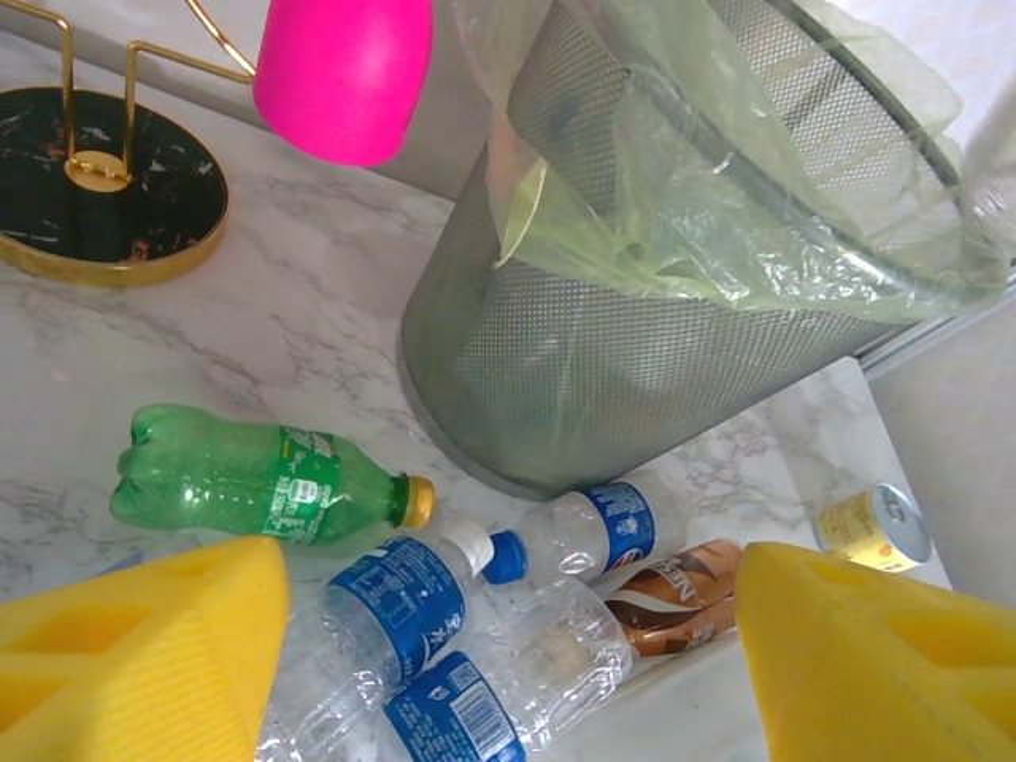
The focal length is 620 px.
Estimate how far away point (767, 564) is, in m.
0.084
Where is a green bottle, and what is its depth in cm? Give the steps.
Pixel: (196, 469)
Edge pixels: (120, 462), (433, 493)
Span in pixels = √((433 - 120)² + (493 - 462)²) = 315 px
Real span ≈ 15.8 cm
Distance = focal length × real span / span in pixels = 620 × 15.8 / 315 = 31.1 cm
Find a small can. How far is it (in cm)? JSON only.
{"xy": [877, 531], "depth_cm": 53.4}
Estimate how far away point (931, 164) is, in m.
0.362
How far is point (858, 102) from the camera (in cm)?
38.8
